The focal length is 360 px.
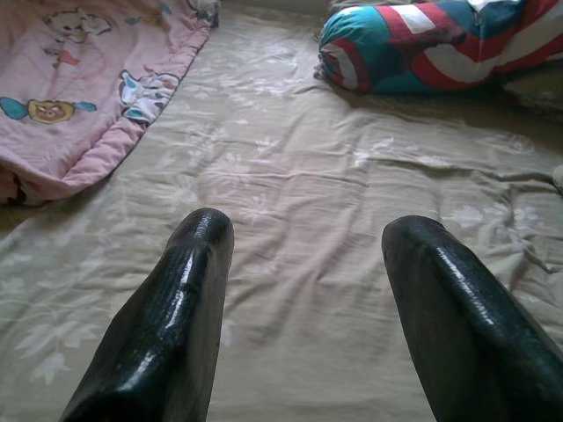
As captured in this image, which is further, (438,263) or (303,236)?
(303,236)

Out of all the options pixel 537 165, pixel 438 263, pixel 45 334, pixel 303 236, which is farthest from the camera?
pixel 537 165

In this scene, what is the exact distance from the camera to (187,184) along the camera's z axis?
585 mm

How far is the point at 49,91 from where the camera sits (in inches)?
26.73

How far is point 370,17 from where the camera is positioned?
808mm

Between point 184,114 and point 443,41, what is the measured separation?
609mm

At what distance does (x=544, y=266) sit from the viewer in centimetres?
56.0

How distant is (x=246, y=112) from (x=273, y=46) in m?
0.391

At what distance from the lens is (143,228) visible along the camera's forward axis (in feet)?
1.654

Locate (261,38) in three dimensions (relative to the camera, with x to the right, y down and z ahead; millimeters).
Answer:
(-62, -526, 1073)

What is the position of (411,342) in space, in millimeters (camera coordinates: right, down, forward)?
(32, 32, 86)

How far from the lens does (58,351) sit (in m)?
0.371

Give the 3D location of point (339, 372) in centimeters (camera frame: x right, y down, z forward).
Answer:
(6.5, 18.1, 39.3)

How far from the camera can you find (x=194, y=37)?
0.969 meters

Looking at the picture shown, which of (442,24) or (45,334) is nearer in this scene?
(45,334)

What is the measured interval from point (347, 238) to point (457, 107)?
0.574 metres

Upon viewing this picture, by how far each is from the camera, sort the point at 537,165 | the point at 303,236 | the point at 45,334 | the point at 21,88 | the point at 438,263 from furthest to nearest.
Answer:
1. the point at 537,165
2. the point at 21,88
3. the point at 303,236
4. the point at 45,334
5. the point at 438,263

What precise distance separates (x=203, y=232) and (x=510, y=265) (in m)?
0.578

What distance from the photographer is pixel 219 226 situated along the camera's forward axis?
93 mm

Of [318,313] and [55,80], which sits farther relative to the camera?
[55,80]

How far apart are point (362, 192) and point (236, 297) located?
0.308m

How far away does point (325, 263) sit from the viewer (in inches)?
19.58

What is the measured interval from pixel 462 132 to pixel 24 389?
89.6 centimetres
